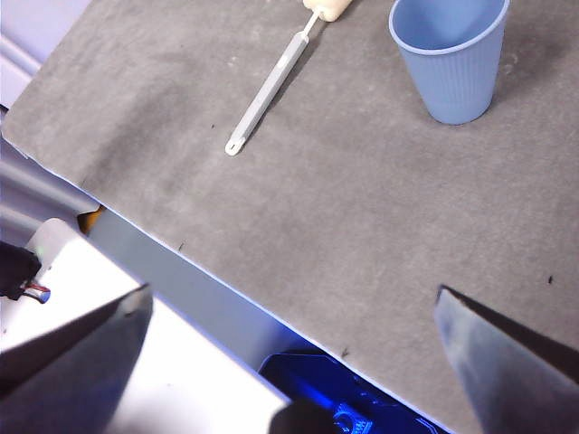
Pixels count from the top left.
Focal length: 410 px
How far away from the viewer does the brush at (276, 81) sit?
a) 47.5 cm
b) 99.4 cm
a)
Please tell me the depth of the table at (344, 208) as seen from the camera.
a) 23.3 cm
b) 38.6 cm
b)
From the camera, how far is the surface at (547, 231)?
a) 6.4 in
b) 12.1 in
b)
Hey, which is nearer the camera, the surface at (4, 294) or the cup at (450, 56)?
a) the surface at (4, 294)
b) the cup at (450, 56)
b)
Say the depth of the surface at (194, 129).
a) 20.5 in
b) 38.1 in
a)
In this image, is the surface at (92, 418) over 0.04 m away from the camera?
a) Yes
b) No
a)
